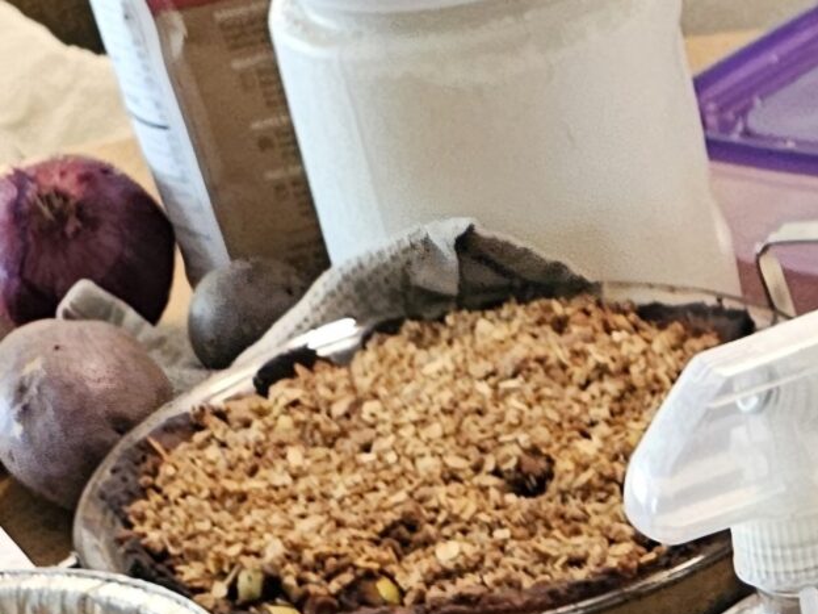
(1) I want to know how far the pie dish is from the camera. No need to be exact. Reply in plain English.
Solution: 843 mm.
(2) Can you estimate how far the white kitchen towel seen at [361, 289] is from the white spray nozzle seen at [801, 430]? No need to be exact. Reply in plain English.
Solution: Estimated: 371 mm.
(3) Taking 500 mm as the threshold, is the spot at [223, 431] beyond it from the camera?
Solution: Yes.
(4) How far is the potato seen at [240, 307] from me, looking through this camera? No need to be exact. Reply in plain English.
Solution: Approximately 1006 mm.
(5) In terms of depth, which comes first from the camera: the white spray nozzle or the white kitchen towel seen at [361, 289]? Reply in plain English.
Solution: The white spray nozzle.
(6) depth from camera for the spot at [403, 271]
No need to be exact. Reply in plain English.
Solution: About 935 mm from the camera.
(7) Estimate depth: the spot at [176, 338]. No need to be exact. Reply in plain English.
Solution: Roughly 1068 mm from the viewpoint.
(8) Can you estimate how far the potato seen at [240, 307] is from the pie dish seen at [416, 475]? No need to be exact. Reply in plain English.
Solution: Roughly 192 mm in a straight line.
